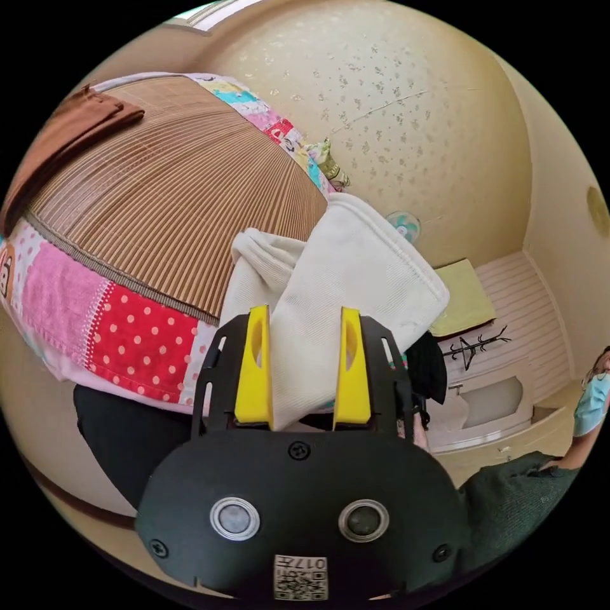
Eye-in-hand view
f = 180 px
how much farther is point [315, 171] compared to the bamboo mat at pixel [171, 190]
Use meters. approx. 0.815 meters
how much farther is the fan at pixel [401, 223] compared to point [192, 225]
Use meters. approx. 1.342 meters
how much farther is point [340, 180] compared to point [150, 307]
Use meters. approx. 1.116 meters
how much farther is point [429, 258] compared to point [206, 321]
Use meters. approx. 2.024 meters
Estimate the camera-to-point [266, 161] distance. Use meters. approx. 0.508 meters
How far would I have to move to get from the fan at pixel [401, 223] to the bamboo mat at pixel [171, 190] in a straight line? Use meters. approx. 1.954 meters
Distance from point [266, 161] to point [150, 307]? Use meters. approx. 0.642 meters
